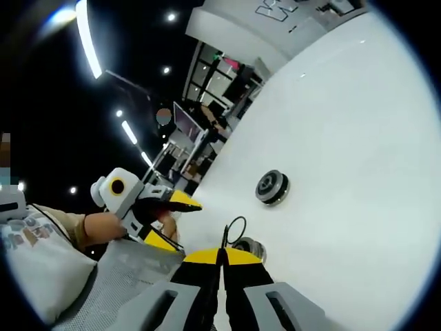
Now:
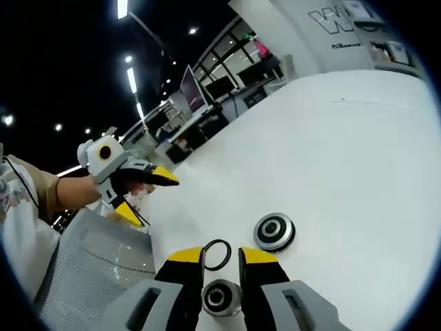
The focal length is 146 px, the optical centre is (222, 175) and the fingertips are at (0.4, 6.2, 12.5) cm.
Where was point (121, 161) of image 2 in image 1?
[138, 190]
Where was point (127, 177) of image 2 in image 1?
[148, 206]
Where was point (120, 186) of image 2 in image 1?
[144, 216]
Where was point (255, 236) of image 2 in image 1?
[257, 194]
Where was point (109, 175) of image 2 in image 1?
[129, 207]
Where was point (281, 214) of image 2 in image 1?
[273, 170]
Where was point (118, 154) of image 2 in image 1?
[132, 185]
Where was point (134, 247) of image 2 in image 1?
[171, 265]
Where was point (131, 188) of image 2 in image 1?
[157, 216]
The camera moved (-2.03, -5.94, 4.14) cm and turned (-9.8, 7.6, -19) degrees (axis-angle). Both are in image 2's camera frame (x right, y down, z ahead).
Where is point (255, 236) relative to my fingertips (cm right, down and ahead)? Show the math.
In image 1: (257, 194)
Lens distortion: small
Corrected for the turn = (257, 194) rotated by (9.8, -7.6, 19) degrees = (233, 176)
Parallax in y = 176 - 236 = -60 px
Pixels from centre = 176 - 175 = 1 px
Depth = (focal length × move down - pixels from centre × move ahead) / parallax = (146 × (-5.94) - 1 × 4.14) / (-60) = (-867.24 - 4.14) / (-60) = -871.38 / (-60) = 14.5 cm
Right of the camera ≈ 3.7 cm
Down from the camera ≈ 6.6 cm
From the fingertips = (right, down, depth) - fingertips = (3.7, 6.6, 14.5) - (0.4, 6.2, 12.5) = (3.3, 0.4, 2.0) cm
Between the fingers? no
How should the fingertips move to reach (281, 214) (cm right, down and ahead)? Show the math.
In image 1: (273, 170)
Lens distortion: small
Corrected for the turn = (273, 170) rotated by (9.8, -7.6, 19) degrees = (256, 159)
Parallax in y = 159 - 214 = -55 px
Pixels from centre = 159 - 175 = -16 px
Depth = (focal length × move down - pixels from centre × move ahead) / parallax = (146 × (-5.94) - (-16) × 4.14) / (-55) = (-867.24 - (-66.24)) / (-55) = -801 / (-55) = 14.6 cm
Right of the camera ≈ 6.5 cm
Down from the camera ≈ 4.3 cm
From the fingertips = (right, down, depth) - fingertips = (6.5, 4.3, 14.6) - (0.4, 6.2, 12.5) = (6.1, -1.9, 2.1) cm
Between the fingers? no
